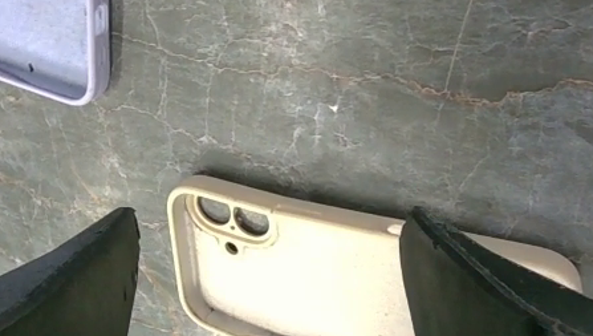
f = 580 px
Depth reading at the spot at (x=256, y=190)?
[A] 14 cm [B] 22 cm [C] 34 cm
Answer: B
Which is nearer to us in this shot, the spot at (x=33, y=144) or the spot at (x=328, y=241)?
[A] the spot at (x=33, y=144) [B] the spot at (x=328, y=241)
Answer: B
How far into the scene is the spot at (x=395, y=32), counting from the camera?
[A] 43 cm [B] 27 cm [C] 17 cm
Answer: C
